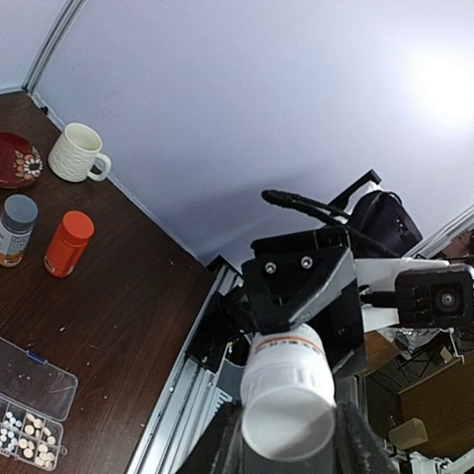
Suppose the planner flips the frame vertically. Which side, right or left, holds the orange bottle seen at 74,232?
Answer:
left
From the viewpoint of someone looking back toward the camera, is the orange bottle seen at 74,232 on their left or right?
Answer:
right
